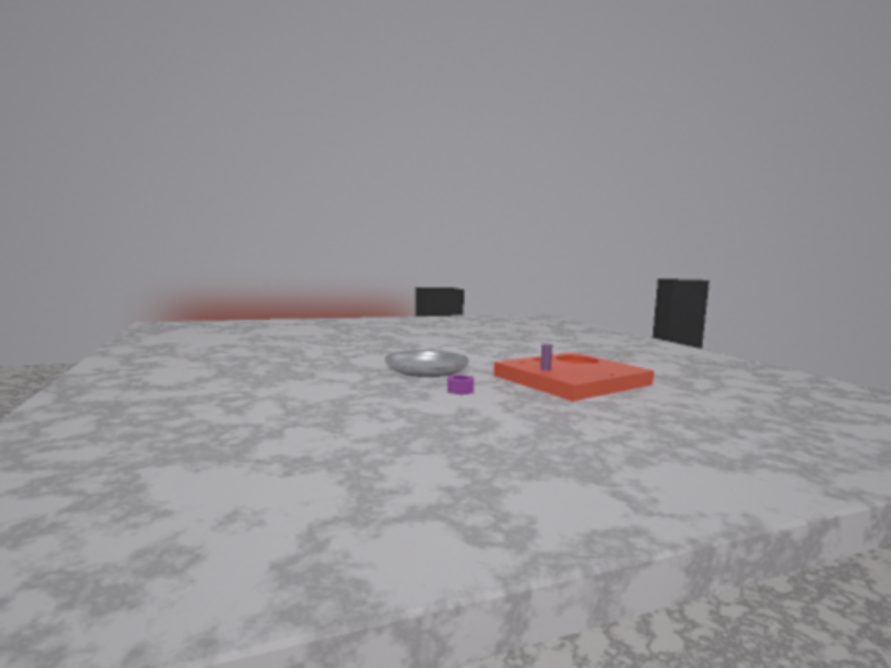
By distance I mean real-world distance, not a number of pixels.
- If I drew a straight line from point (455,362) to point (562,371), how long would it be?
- 13.4 cm
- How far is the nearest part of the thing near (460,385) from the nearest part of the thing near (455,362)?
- 2.9 cm
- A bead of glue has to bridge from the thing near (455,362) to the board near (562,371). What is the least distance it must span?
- 2.8 cm
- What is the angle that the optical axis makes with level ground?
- 9 degrees
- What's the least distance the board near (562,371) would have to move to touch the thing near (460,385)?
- 5.5 cm
